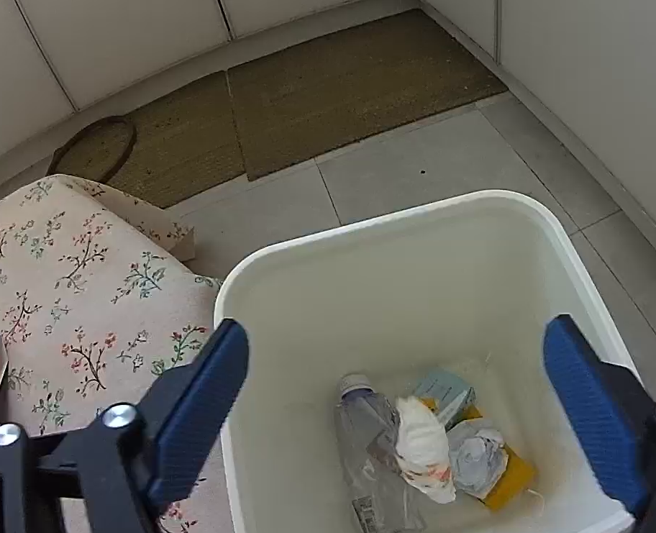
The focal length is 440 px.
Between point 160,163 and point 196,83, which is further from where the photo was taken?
point 196,83

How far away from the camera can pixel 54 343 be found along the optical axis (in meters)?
0.297

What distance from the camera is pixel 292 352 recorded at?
353 mm

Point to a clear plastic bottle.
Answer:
(370, 461)

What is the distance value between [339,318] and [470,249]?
0.381 ft

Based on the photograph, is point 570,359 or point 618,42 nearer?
point 570,359

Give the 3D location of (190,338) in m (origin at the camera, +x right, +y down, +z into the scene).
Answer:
(-0.091, 0.048, 0.279)

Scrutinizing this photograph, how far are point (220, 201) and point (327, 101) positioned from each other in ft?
0.916

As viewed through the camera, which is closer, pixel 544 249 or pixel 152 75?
pixel 544 249

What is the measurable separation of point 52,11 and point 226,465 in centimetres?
90.6

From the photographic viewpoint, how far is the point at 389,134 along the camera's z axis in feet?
2.326

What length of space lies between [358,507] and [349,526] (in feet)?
0.136

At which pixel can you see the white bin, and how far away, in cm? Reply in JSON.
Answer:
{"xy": [377, 224], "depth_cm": 28.0}

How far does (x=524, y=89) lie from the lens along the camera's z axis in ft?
2.060

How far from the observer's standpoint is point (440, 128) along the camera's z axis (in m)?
0.690

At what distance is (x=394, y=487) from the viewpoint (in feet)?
1.307

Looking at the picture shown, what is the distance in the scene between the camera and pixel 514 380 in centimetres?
40.3

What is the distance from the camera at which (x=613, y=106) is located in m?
0.400

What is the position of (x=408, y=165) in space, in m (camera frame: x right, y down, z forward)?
(0.123, -0.154, 0.662)

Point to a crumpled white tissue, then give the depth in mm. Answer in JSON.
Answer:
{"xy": [424, 447], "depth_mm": 344}
